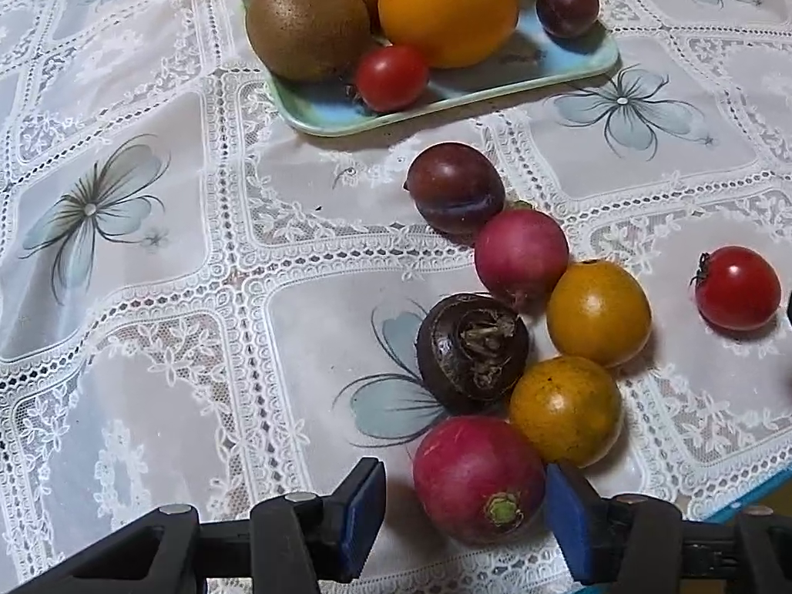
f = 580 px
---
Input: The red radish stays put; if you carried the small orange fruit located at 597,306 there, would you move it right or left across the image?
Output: Left
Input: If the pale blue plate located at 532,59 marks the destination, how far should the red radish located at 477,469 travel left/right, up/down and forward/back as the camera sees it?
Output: Right 0.032 m, up 0.186 m, forward 0.127 m
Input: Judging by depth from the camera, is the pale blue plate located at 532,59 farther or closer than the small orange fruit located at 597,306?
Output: Farther
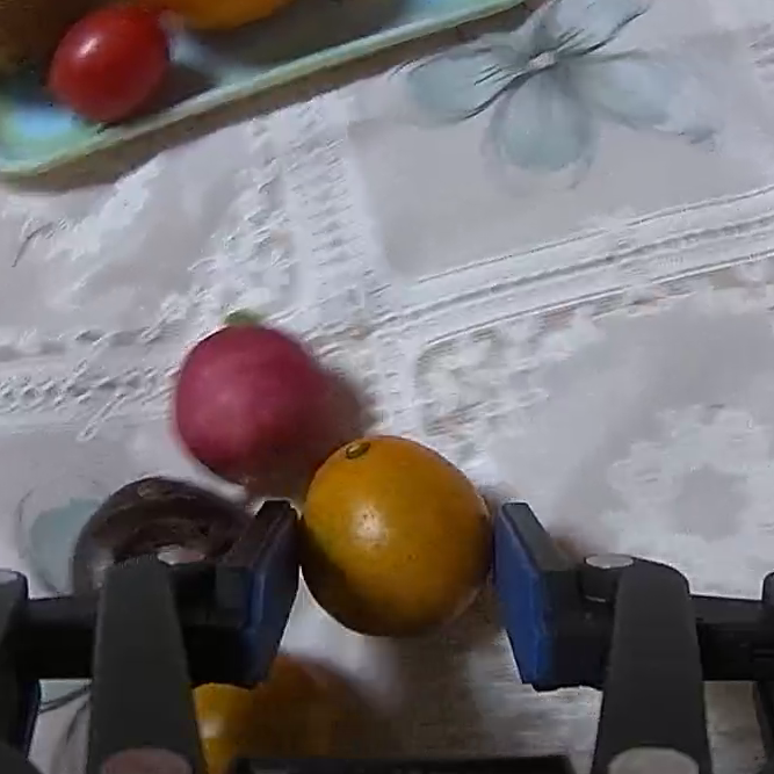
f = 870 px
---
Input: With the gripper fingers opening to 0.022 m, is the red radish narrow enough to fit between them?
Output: No
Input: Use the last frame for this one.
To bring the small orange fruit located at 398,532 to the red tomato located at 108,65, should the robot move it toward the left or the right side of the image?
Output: Left
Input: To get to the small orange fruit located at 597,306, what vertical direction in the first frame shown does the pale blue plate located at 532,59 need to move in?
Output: Down
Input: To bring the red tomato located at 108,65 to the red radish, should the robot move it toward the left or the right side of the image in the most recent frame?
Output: Right
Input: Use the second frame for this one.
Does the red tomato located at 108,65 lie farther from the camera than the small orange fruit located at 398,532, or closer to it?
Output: Farther
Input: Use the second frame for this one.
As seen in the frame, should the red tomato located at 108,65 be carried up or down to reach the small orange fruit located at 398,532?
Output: Down
